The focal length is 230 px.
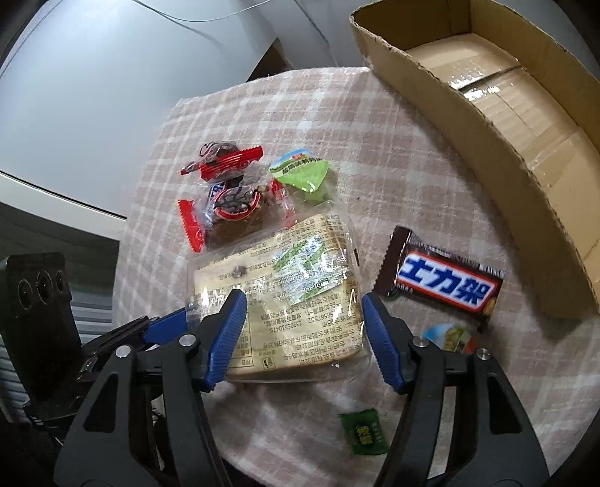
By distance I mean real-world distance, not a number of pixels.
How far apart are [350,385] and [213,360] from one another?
0.318 ft

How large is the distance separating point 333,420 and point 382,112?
230 mm

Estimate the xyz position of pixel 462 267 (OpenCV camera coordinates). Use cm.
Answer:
(8.2, 1.6, 9.6)

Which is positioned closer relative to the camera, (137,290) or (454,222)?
(454,222)

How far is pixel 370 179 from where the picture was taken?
0.493 ft

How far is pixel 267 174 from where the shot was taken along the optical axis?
0.624 feet

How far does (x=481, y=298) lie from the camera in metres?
0.088

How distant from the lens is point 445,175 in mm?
128

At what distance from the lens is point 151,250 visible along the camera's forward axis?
247mm

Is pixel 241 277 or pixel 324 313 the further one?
pixel 241 277

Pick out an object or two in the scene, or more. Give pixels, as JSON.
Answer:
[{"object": "clear-wrapped bread pack", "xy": [285, 299]}, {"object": "empty cardboard box", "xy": [506, 104]}]

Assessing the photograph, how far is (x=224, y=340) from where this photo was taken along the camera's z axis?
0.083 metres

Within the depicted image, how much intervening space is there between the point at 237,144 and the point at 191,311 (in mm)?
164

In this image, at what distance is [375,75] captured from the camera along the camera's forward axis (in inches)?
6.56

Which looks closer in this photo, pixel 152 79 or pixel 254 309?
pixel 254 309

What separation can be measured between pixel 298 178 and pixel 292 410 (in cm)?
16.4

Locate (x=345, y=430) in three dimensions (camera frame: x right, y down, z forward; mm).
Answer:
(29, 129, 111)

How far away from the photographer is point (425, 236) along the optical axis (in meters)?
0.127
